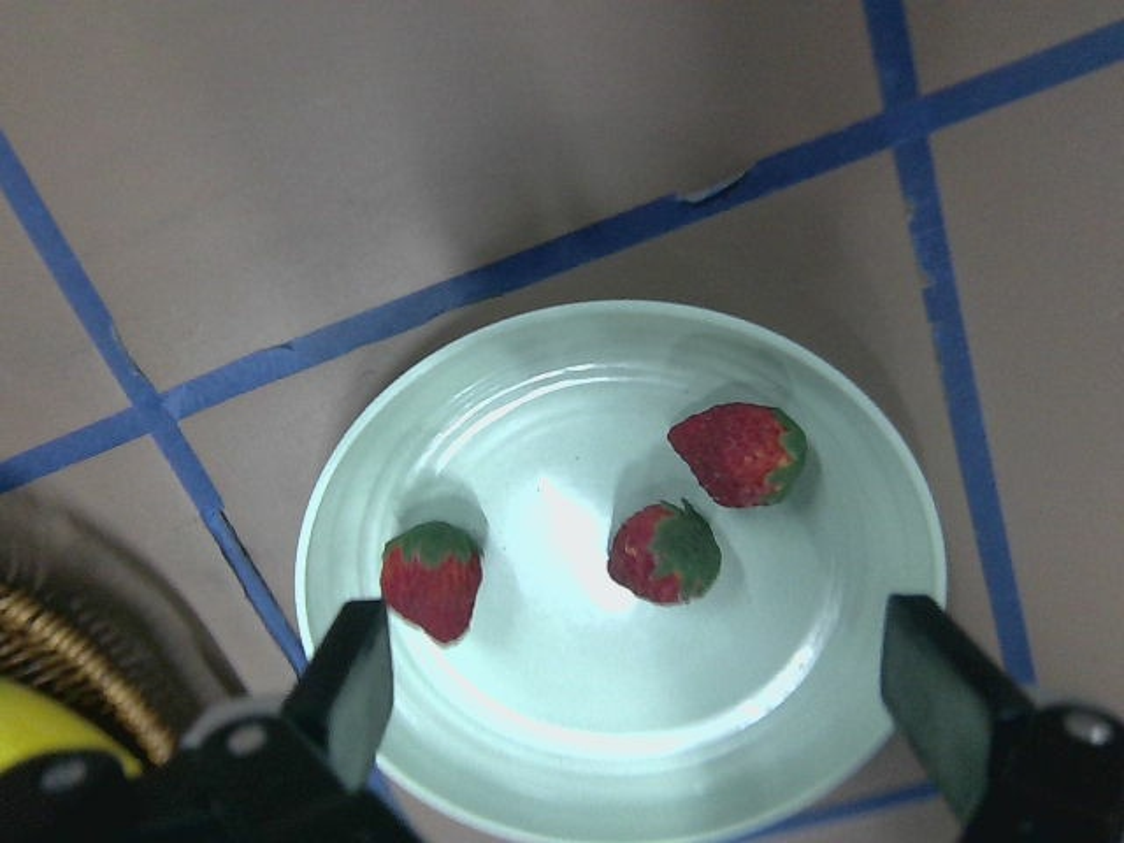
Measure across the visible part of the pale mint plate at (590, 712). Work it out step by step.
Physical size ≈ 19.4 cm
Edge pixels: (297, 572), (943, 572)
Size in the image = 943 - 297 = 646 px
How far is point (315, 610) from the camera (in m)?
0.260
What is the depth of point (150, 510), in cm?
27.0
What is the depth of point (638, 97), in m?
0.221
